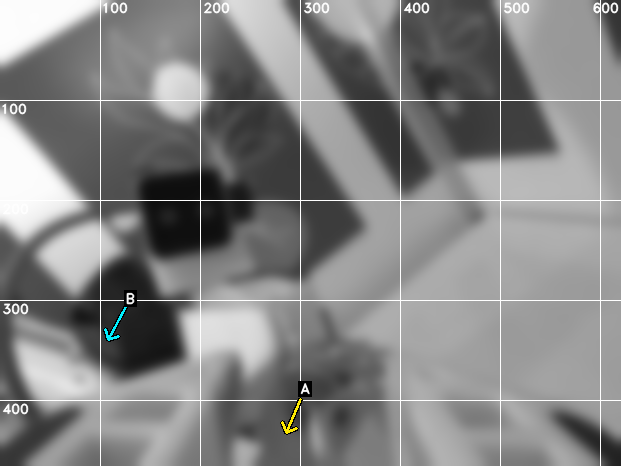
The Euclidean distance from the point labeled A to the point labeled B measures 0.195 m.
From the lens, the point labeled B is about 0.246 m away.
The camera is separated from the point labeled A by 0.097 m.
